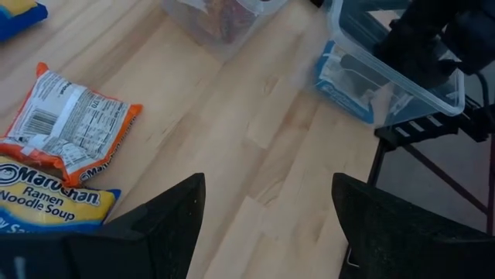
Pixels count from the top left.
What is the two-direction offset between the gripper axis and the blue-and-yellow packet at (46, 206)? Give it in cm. left by 21.6 centimetres, then down by 9.1 centimetres
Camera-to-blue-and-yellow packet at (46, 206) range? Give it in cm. 25.0 centimetres
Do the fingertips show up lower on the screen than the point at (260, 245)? no
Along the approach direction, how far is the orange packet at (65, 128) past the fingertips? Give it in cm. 17.0 centimetres
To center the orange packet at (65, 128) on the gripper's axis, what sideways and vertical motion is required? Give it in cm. left by 21.7 centimetres, then down by 2.5 centimetres
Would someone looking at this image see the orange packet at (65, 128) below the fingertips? no
